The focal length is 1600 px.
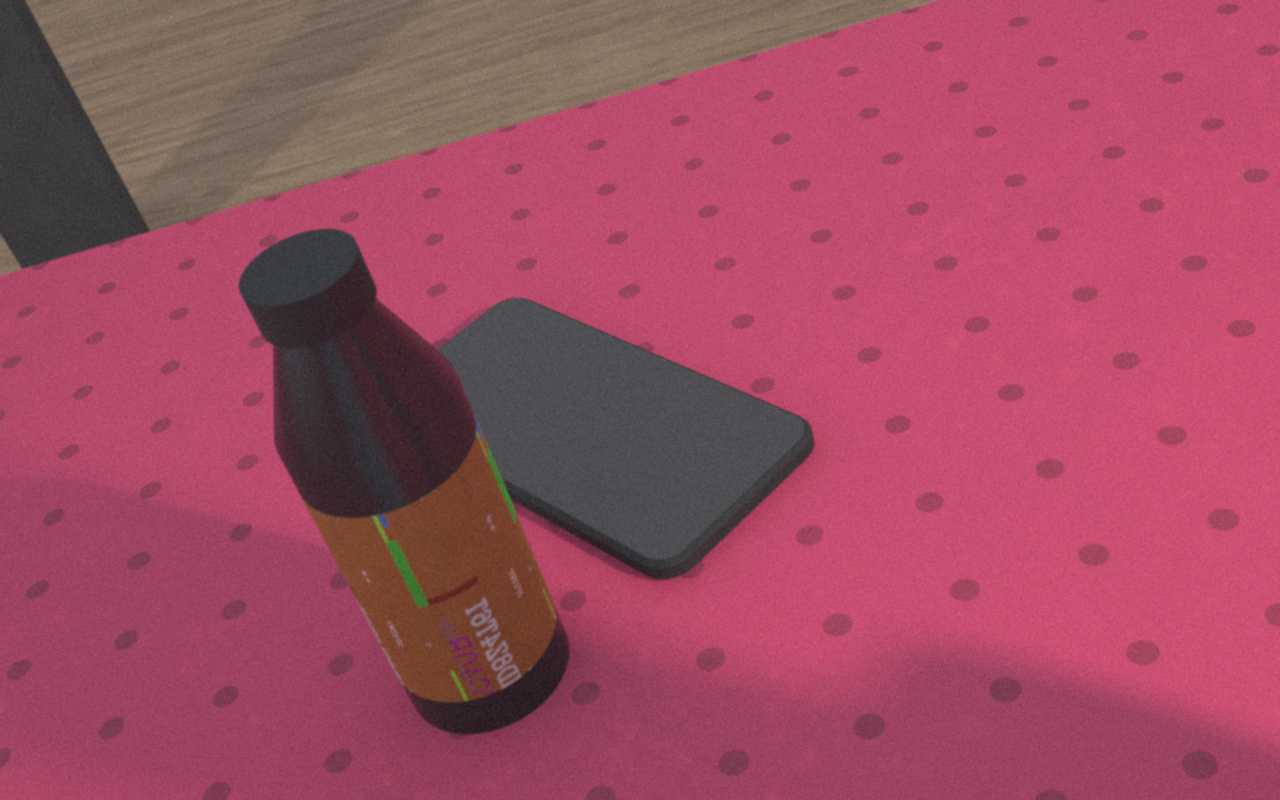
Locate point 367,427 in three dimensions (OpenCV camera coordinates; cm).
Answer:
(-6.6, 0.7, 38.7)

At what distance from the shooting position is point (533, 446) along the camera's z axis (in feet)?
1.749

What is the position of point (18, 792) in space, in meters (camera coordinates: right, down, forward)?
(-0.188, 0.119, 0.484)

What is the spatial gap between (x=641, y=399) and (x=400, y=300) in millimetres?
141

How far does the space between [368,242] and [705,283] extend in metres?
0.162

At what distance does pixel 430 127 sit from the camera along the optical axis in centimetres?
216.4

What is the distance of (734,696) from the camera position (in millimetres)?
444

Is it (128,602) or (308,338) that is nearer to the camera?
(308,338)

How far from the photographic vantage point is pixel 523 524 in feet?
1.699

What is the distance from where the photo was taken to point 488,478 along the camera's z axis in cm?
42.0

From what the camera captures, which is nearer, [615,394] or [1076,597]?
[1076,597]

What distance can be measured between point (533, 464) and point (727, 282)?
4.43 inches

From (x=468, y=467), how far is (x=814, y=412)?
153 mm

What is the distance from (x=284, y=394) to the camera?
1.282 feet

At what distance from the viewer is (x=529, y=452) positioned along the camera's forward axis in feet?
1.743

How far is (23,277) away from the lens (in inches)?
28.54

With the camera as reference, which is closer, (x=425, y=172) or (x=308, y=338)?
(x=308, y=338)
